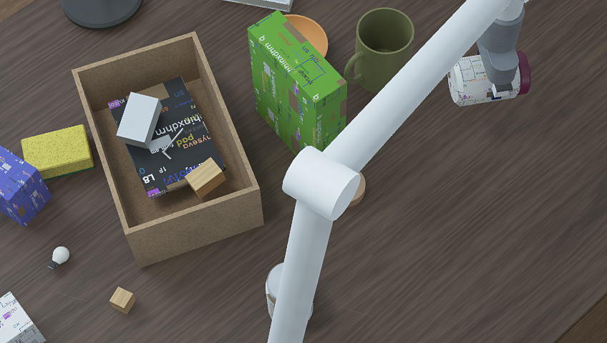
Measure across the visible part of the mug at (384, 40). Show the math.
True size ~ 13.9 cm
Opposite edges: (370, 90), (393, 9)
Size in the image = sqrt((393 - 370)**2 + (90 - 9)**2) = 84 px
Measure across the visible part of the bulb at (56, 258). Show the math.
True size ~ 3.9 cm
Opposite edges: (48, 267), (66, 248)
Size in the image = sqrt((66 - 48)**2 + (267 - 248)**2) = 26 px
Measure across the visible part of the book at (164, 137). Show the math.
True size ~ 12.3 cm
Opposite edges: (129, 154), (202, 121)
Size in the image = sqrt((202 - 129)**2 + (154 - 121)**2) = 80 px
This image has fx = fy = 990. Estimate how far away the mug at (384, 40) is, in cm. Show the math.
Depth = focal length * true size / size in the image = 990 * 13.9 / 84 = 163.8 cm
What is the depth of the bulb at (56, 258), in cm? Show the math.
Depth = focal length * true size / size in the image = 990 * 3.9 / 26 = 148.5 cm
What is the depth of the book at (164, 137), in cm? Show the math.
Depth = focal length * true size / size in the image = 990 * 12.3 / 80 = 152.2 cm
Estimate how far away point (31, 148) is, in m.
1.546
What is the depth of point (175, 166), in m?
1.497
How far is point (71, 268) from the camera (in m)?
1.487
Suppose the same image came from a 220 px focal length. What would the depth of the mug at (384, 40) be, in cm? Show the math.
Depth = focal length * true size / size in the image = 220 * 13.9 / 84 = 36.4 cm
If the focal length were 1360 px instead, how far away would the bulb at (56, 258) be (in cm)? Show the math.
Depth = focal length * true size / size in the image = 1360 * 3.9 / 26 = 204.0 cm
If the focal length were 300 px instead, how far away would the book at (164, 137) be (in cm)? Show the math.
Depth = focal length * true size / size in the image = 300 * 12.3 / 80 = 46.1 cm
